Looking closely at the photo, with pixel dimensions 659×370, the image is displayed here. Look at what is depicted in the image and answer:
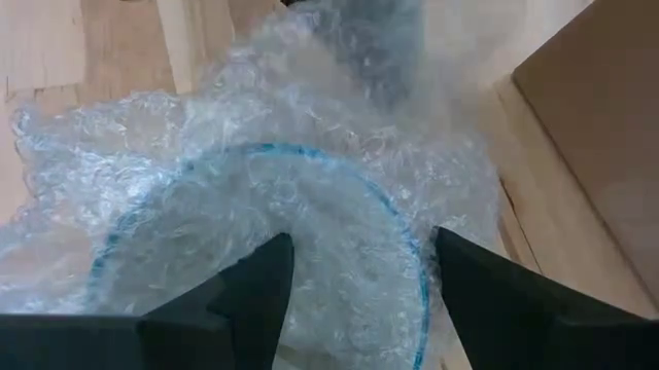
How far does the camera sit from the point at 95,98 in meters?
0.184

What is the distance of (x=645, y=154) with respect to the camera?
18.2cm

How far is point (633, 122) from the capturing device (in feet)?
0.597

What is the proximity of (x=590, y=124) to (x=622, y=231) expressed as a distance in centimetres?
7.0

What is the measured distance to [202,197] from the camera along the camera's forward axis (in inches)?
4.29

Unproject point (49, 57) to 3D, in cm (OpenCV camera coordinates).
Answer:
(-15.9, -7.4, 18.7)

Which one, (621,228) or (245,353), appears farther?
(621,228)

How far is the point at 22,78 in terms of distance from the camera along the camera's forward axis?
181 mm

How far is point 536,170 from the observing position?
223 mm

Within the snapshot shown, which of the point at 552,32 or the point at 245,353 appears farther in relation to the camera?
the point at 552,32

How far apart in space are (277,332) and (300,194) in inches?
1.59

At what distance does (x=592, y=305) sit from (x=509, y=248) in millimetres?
154

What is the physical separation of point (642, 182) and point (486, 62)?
0.404ft

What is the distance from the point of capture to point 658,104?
170mm

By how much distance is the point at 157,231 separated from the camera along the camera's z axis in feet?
0.354

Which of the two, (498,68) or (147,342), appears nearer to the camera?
(147,342)

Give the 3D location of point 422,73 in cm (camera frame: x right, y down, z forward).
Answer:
(6.4, -7.8, 22.9)

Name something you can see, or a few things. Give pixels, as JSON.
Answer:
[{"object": "bubble wrap", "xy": [257, 195]}]
